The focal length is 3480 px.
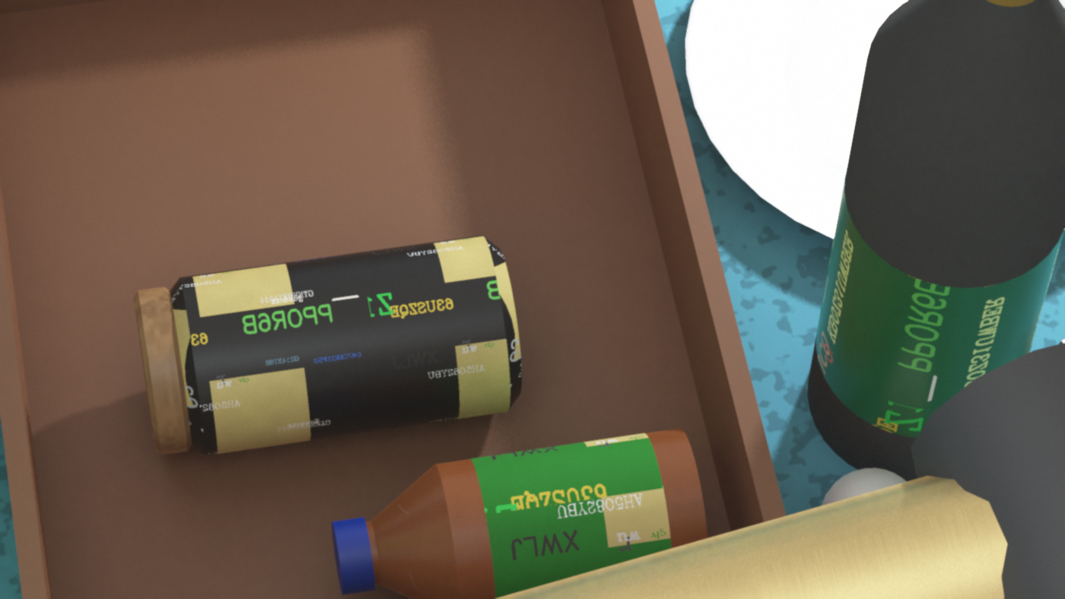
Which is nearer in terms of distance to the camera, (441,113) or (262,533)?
(262,533)

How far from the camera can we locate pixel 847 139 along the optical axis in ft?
5.11

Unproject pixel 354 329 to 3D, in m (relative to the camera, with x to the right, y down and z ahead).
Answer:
(-0.073, 0.012, 1.414)

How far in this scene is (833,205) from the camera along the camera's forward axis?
1.53 meters

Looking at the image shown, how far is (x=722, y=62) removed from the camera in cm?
156.7

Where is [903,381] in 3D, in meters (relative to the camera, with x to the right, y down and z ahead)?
(0.149, 0.033, 1.401)

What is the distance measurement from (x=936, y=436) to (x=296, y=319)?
18.95 inches

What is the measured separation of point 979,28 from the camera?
1246 millimetres

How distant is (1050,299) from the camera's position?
1521 millimetres

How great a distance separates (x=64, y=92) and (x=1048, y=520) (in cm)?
72.4

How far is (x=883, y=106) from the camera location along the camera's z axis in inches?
50.53

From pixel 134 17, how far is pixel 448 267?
0.24 metres

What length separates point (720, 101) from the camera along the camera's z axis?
1.55 metres

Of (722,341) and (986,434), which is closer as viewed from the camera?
(986,434)

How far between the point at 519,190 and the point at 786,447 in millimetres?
171

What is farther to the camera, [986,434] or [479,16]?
[479,16]

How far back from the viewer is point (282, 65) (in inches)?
61.95
